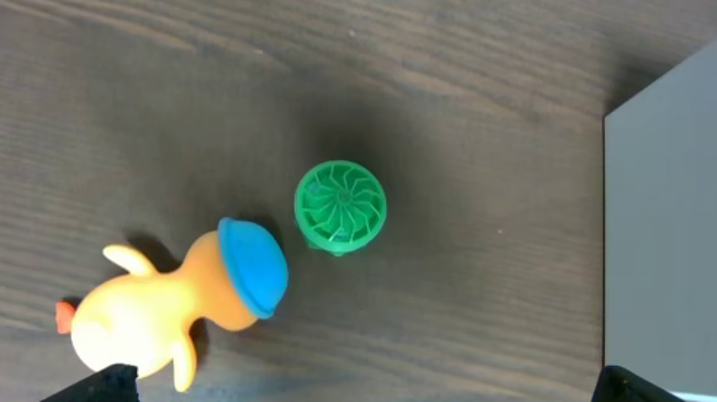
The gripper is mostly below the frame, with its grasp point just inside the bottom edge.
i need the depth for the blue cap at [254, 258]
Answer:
230 millimeters
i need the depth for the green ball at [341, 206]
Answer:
260 millimeters
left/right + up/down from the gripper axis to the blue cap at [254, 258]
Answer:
50 millimeters left, 44 millimeters down
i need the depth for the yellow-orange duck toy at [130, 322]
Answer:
210 millimeters
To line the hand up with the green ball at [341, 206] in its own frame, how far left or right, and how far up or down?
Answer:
9 millimeters left, 34 millimeters down
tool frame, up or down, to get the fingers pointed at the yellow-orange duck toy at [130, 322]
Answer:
down
